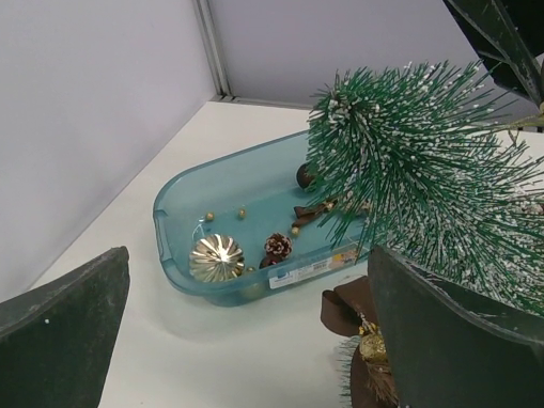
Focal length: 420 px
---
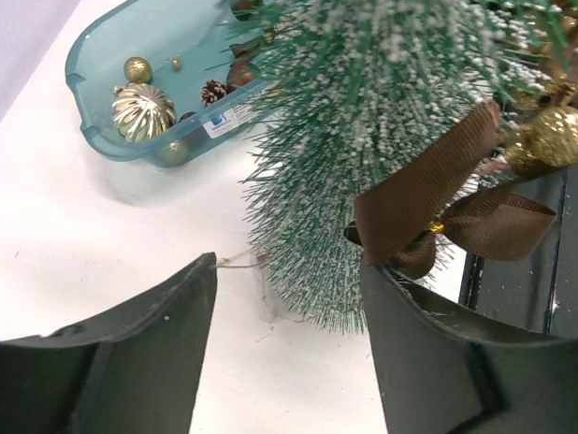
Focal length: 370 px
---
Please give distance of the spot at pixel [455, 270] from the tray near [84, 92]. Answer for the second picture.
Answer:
About 48.5 centimeters, straight-line.
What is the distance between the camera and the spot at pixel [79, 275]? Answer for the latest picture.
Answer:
The spot at pixel [79, 275] sits about 44.8 centimeters away.
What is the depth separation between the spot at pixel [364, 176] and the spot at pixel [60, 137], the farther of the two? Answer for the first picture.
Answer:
It's 51.2 centimeters farther away.
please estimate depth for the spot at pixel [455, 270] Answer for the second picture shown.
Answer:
The camera is 35.1 centimeters from the spot at pixel [455, 270].
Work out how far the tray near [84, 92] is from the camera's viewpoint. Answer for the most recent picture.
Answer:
I'd say 46.4 centimeters.
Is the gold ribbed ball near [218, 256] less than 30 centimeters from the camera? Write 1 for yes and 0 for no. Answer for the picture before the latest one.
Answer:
0
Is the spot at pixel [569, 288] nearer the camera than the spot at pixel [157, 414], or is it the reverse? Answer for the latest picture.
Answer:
The spot at pixel [157, 414] is closest.
